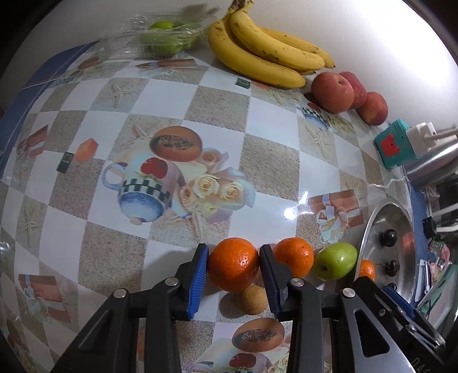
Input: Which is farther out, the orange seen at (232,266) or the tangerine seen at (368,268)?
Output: The tangerine, it's more distant.
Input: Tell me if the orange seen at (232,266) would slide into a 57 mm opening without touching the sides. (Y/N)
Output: Y
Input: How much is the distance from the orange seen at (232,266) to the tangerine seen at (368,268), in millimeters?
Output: 159 mm or so.
